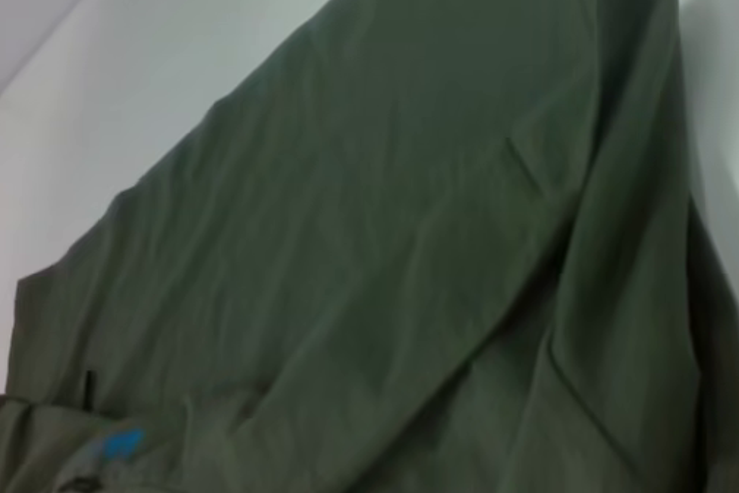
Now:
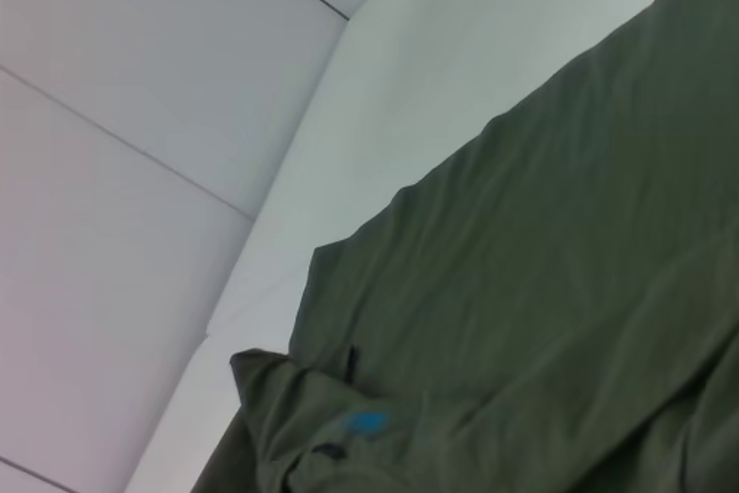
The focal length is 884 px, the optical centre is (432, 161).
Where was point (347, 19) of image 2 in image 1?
out of view
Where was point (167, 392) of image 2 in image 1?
out of view
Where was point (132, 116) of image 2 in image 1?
out of view
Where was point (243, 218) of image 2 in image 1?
out of view
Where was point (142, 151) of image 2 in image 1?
out of view
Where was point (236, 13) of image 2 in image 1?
out of view
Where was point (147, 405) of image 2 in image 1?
out of view
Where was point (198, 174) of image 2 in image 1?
out of view
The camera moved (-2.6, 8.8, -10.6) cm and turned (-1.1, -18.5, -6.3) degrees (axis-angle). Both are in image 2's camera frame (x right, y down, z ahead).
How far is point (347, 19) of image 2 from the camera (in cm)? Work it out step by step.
In image 1: out of view, so can't triangulate
Depth ~ 141.3 cm
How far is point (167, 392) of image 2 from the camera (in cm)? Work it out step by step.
In image 1: out of view, so can't triangulate
Depth ~ 103.7 cm
